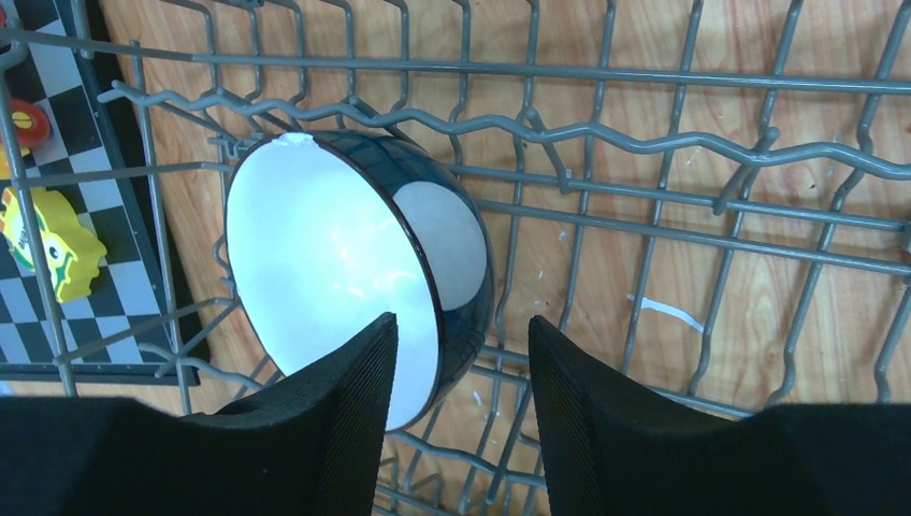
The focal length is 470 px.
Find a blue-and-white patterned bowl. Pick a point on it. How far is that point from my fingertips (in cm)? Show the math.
Where the fingertips would meet: at (461, 320), depth ≈ 14.9 cm
Blue-and-white patterned bowl: at (314, 257), depth ≈ 18.6 cm
Ahead = object depth − fingertip depth = 18.6 − 14.9 = 3.7 cm
Right of the fingertips ≈ -5.9 cm
Down from the fingertips ≈ -2.1 cm
Distance = √(ahead² + right² + down²) = √(3.7² + (-5.9)² + (-2.1)²) = 7.3 cm
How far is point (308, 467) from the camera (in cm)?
6.5
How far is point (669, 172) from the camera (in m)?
0.184
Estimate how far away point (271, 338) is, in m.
0.197
